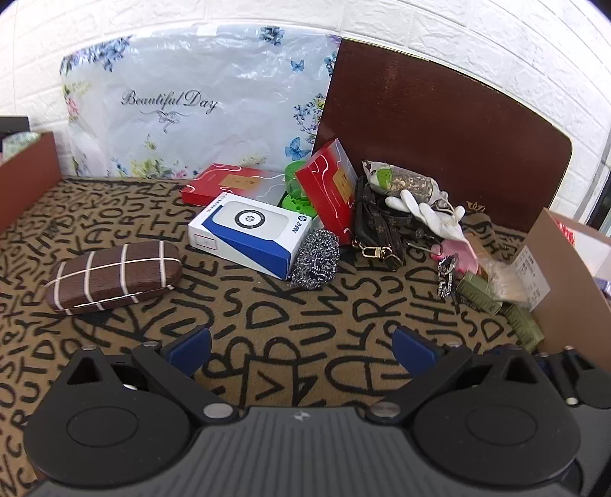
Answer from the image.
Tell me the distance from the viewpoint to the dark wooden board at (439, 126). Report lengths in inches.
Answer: Approx. 14.1 in
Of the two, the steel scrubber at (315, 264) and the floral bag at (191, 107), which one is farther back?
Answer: The floral bag
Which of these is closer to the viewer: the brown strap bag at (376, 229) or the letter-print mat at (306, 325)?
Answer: The letter-print mat
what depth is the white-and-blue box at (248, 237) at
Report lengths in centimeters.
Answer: Approx. 28.0 cm
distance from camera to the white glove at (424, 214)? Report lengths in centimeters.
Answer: Approx. 34.5 cm
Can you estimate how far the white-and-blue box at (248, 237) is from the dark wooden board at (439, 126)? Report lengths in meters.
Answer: Approx. 0.326 m
